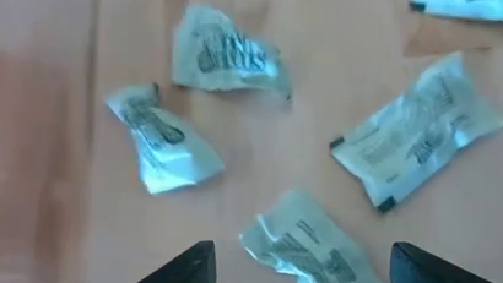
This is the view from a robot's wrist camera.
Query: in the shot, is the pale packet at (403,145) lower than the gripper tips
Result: No.
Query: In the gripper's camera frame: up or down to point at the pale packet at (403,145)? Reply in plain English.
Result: For the jaws to point directly at the pale packet at (403,145), the camera frame direction is up.
